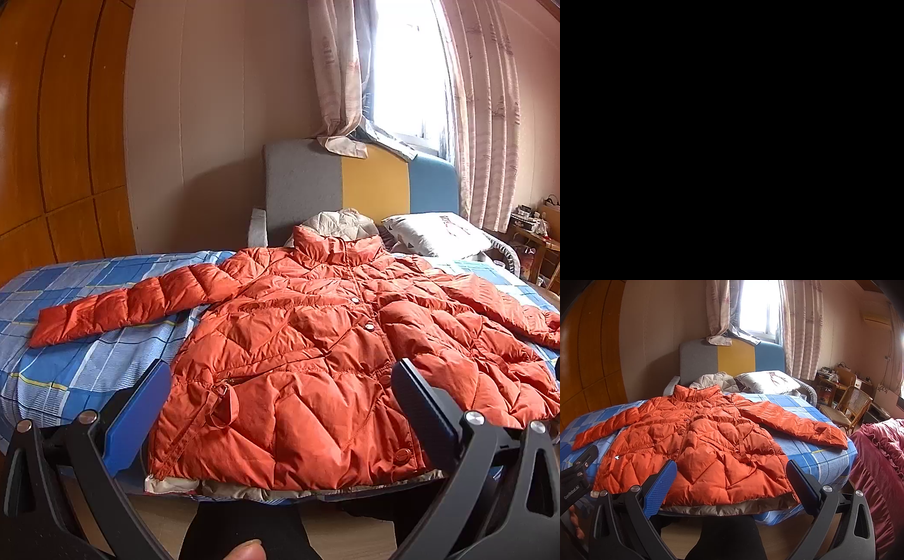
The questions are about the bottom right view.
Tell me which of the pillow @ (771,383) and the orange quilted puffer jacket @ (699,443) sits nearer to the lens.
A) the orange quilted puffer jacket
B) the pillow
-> A
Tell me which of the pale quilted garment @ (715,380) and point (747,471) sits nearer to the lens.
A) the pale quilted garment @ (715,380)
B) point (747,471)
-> B
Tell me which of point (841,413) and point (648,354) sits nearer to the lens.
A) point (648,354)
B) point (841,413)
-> B
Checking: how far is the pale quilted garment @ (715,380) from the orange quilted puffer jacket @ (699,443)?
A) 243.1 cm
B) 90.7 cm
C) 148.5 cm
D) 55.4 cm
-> B
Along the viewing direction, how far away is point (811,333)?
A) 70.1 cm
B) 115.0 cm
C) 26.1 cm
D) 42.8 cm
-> B
